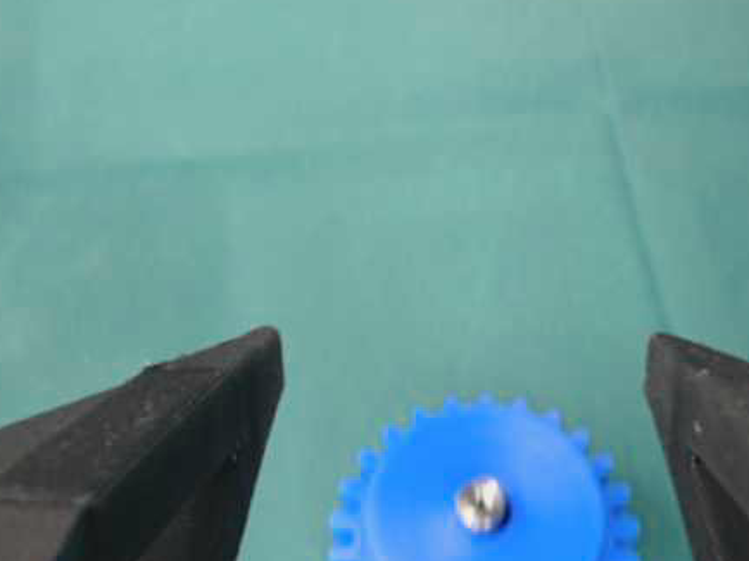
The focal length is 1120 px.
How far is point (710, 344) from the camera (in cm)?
35.0
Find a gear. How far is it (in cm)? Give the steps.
Position in the image: (484, 558)
Opposite edges: (333, 542), (634, 542)
Span in the image = 634 - 333 = 301 px
Real span ≈ 7.7 cm
Depth = focal length · real span / span in the image = 1120 · 7.7 / 301 = 28.7 cm
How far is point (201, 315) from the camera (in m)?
0.356
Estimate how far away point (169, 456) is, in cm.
11.4
